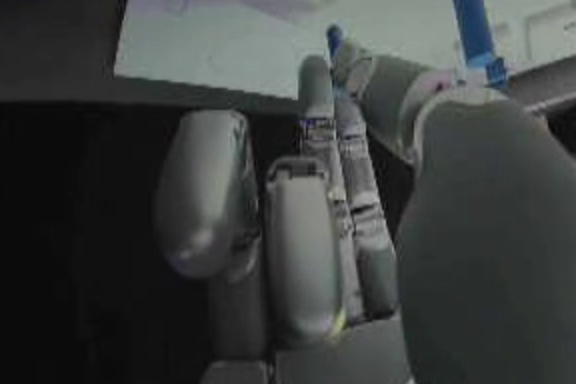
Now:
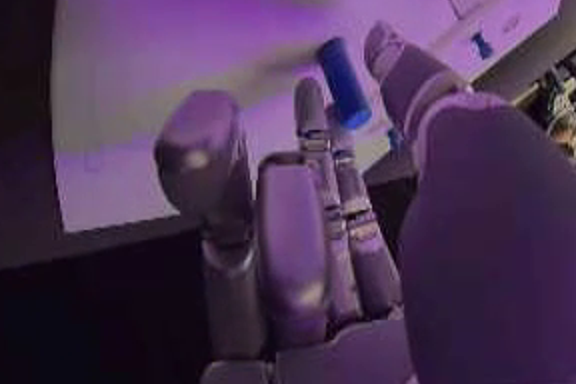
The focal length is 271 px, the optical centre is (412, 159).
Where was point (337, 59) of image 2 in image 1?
out of view
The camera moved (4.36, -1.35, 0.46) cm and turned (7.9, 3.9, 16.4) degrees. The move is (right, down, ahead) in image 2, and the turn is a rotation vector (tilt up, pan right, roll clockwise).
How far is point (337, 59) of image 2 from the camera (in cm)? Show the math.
Match in image 1: out of view, so can't triangulate
Depth by eye ≈ 13.5 cm
